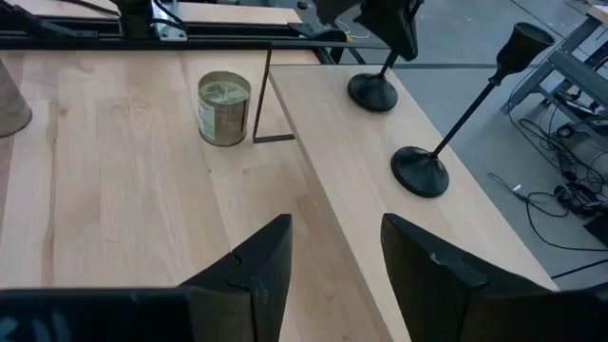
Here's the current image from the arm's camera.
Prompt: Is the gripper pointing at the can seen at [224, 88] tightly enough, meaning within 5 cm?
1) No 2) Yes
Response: 1

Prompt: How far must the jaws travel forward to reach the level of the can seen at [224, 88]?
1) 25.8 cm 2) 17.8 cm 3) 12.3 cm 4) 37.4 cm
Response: 4

